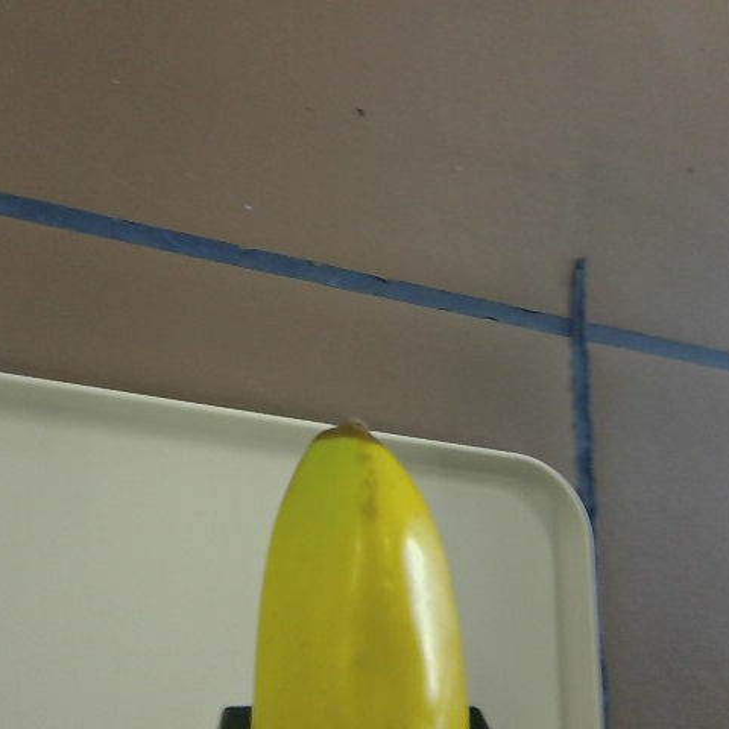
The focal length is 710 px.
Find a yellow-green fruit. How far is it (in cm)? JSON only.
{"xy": [360, 652], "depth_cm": 12.4}
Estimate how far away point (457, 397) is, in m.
0.314
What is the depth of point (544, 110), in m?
0.374
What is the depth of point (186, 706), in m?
0.248
